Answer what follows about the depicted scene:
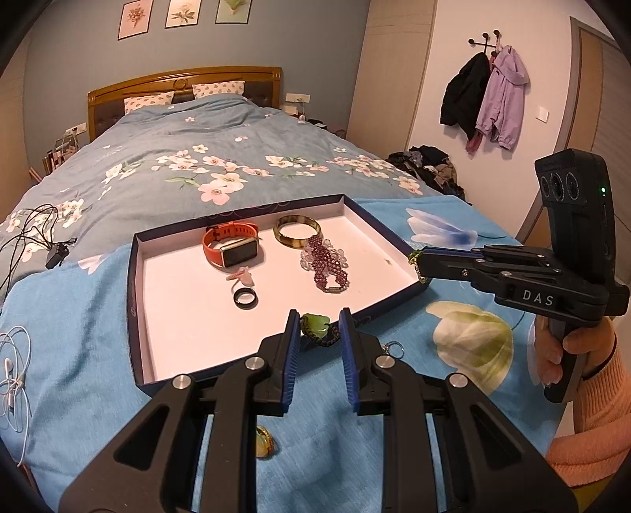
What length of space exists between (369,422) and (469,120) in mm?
1696

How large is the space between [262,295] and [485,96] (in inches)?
66.39

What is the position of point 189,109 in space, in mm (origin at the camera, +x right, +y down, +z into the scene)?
(-932, -1055, 1351)

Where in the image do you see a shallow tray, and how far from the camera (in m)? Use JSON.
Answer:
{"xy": [136, 300], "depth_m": 0.173}

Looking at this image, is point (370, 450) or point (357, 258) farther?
point (357, 258)

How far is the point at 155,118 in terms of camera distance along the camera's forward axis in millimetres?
1196

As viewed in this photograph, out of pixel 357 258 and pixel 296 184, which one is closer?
pixel 357 258

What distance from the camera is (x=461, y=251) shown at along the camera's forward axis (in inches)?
6.43

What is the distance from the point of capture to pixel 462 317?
0.777 feet

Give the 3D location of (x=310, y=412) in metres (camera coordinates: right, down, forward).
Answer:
(-0.006, 0.115, 0.149)

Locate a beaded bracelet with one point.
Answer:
(325, 264)

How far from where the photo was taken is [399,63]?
1585mm

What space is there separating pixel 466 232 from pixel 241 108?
1.707 m

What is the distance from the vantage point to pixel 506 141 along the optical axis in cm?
102.7

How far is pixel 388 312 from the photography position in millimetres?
234

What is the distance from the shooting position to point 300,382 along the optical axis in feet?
0.549

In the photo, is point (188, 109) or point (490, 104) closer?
point (490, 104)

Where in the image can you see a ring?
(245, 297)

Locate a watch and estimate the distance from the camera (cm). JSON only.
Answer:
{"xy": [231, 247], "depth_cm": 23.7}

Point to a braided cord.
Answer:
[318, 330]

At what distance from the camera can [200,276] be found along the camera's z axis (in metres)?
0.233

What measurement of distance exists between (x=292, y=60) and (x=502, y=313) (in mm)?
2468

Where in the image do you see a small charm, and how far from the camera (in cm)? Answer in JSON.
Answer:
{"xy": [241, 275], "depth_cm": 23.8}
